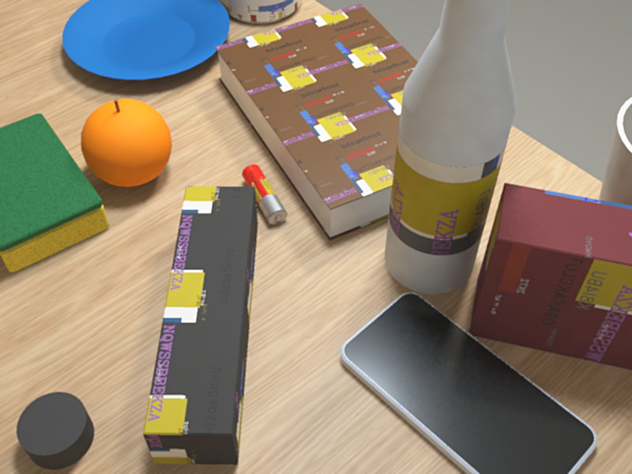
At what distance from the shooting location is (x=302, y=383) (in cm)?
43.7

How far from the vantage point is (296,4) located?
674mm

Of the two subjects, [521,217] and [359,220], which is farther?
[359,220]

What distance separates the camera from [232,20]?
2.219 ft

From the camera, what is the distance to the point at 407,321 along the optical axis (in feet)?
1.494

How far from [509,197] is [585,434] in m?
0.137

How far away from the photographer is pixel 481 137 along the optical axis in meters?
0.376

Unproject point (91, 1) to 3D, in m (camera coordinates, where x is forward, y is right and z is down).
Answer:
(0.666, -0.202, -0.211)

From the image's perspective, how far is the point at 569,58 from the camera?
80.24 inches

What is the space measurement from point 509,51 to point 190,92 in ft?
5.356

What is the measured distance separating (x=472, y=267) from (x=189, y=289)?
0.596ft

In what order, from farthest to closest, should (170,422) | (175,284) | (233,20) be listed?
(233,20) > (175,284) > (170,422)

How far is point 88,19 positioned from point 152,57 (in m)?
0.075

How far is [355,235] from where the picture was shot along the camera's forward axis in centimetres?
51.1

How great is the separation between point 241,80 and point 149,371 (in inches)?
9.49

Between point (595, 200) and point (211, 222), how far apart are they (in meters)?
0.228

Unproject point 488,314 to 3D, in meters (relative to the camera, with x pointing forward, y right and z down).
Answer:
(0.438, 0.102, 0.046)

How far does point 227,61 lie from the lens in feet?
1.915

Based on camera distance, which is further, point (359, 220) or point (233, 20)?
point (233, 20)

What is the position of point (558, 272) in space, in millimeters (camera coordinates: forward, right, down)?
(394, 129, 19)

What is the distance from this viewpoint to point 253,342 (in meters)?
0.456

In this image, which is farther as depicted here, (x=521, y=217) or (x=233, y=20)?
(x=233, y=20)

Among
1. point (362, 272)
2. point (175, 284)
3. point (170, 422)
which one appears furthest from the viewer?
point (362, 272)
